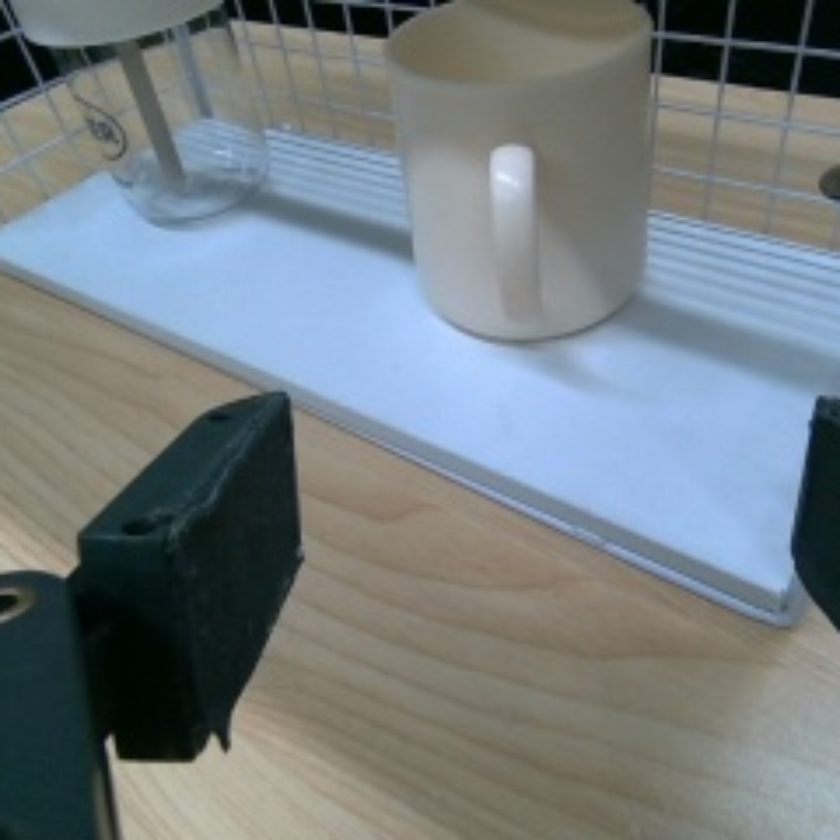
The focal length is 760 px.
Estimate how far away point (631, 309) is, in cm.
27.4
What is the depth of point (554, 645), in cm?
20.5
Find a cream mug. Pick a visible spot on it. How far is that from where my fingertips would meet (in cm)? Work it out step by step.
Where the fingertips would meet: pixel (545, 464), depth ≈ 11.2 cm
Cream mug: pixel (523, 166), depth ≈ 19.5 cm
Ahead = object depth − fingertip depth = 19.5 − 11.2 = 8.3 cm
Right of the fingertips ≈ 0.1 cm
Down from the fingertips ≈ -7.2 cm
Total distance = √(ahead² + right² + down²) = √(8.3² + 0.1² + (-7.2)²) = 11.0 cm
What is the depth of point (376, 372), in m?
0.265
